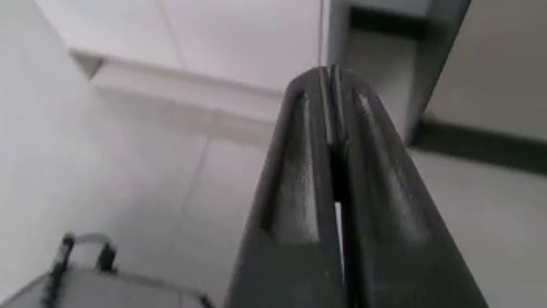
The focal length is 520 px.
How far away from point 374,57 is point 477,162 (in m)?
0.348

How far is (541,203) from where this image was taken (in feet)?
3.420

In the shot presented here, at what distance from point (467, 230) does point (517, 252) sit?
103 mm

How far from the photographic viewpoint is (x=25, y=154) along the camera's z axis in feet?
3.871

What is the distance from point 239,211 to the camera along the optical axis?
109.2cm

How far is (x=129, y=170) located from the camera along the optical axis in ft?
3.765

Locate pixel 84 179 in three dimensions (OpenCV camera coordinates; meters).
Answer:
(-0.412, 0.055, 1.149)

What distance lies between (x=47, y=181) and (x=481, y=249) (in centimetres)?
92.7

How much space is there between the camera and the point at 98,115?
1.199m

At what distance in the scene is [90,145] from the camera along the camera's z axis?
1.175 m

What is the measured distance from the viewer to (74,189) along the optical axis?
3.755 feet

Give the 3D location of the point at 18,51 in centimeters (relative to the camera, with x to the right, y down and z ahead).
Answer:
(-63.1, -25.6, 128.0)

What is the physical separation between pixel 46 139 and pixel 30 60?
0.225 m

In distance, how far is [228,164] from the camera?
3.725 ft

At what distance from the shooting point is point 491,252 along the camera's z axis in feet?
3.345

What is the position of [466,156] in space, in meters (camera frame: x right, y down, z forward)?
(0.409, 0.005, 1.075)

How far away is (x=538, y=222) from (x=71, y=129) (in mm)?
1029

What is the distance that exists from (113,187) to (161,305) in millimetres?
413
